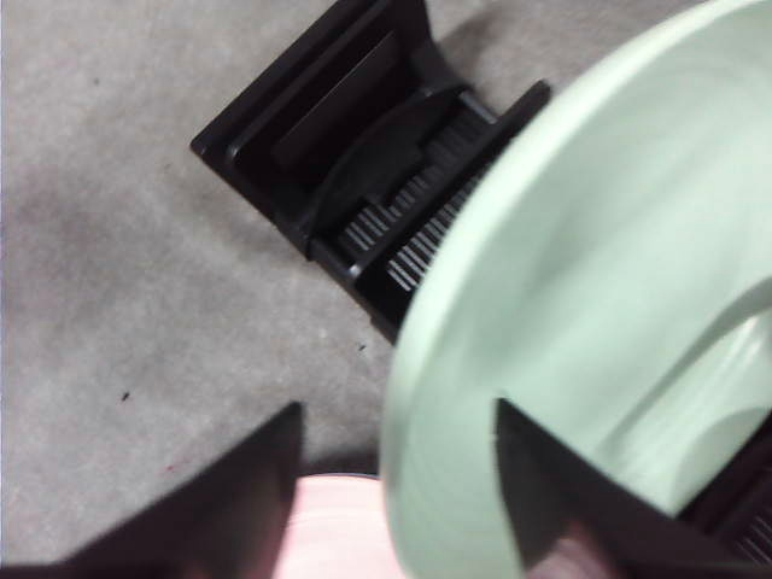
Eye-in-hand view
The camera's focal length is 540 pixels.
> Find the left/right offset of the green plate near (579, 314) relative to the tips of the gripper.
right by 2.2 in
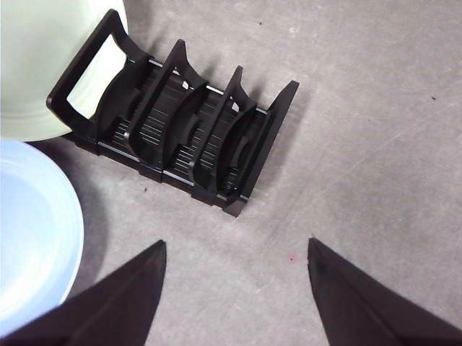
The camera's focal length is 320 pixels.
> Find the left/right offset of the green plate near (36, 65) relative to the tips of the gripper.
left by 7.3 in
